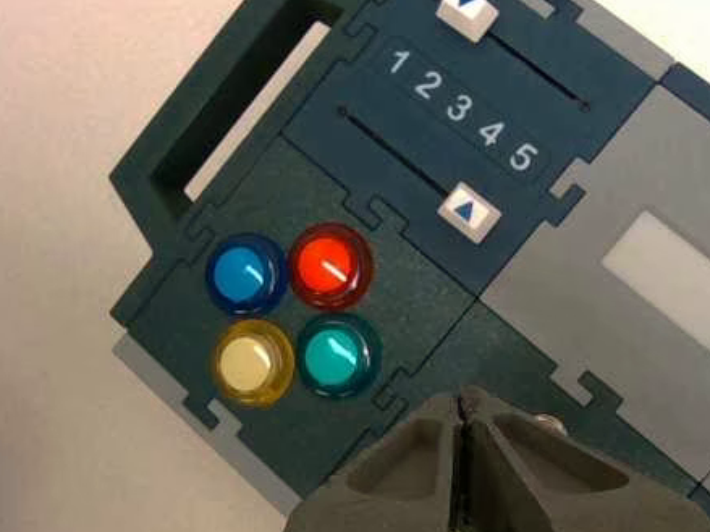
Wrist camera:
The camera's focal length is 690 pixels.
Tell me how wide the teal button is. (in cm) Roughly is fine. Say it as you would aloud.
Three centimetres.
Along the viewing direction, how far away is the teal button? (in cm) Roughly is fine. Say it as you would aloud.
Twenty-five centimetres.
